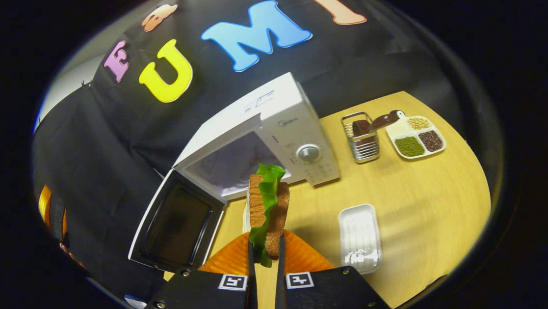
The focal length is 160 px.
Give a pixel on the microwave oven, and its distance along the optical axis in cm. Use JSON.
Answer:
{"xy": [287, 128], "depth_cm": 28.7}

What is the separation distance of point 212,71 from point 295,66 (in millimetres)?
326

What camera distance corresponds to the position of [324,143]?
0.999 ft

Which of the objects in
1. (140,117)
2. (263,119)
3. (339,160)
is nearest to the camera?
(263,119)

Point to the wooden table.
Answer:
(429,201)

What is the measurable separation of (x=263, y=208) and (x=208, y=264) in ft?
0.220

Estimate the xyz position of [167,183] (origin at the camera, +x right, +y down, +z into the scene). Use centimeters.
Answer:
(-29.9, 8.8, 35.8)

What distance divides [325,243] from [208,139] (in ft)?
1.278

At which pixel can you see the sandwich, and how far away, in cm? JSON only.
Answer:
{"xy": [268, 209], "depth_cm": 11.6}

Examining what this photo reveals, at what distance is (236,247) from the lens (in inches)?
3.70

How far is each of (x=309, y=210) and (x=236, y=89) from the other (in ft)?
1.838

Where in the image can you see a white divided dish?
(416, 135)

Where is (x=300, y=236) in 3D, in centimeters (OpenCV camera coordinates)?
(6.6, 21.8, 32.5)

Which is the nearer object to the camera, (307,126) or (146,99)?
(307,126)

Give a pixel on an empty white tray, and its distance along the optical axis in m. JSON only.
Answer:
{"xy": [359, 236], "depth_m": 0.245}

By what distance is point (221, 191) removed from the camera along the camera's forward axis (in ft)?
1.702

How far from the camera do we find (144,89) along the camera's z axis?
1.646 feet

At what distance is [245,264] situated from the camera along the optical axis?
0.073 meters

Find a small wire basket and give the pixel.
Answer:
(362, 136)

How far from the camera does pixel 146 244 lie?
22.9 cm

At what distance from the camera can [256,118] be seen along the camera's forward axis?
297 millimetres

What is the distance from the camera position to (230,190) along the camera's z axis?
0.519 meters

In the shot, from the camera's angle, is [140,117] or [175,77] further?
[140,117]
